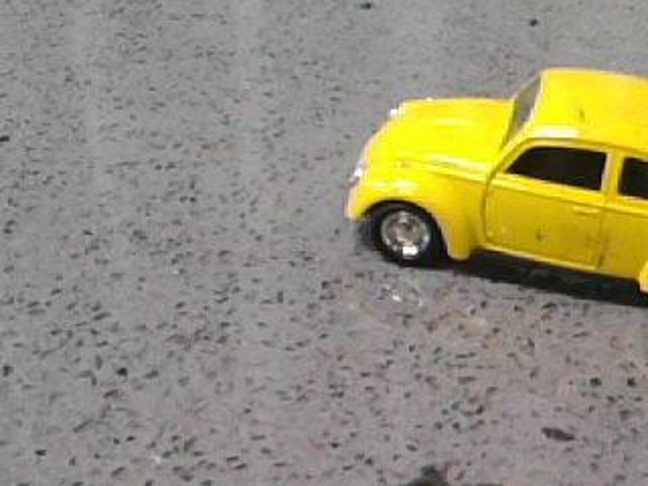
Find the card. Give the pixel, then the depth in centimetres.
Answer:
not in view
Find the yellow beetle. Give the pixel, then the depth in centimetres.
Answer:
(586, 199), 20.8 cm
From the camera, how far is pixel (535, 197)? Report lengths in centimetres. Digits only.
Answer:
21.1
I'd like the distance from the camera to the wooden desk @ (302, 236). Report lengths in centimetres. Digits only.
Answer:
not in the image
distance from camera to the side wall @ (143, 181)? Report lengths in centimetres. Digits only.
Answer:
not in frame
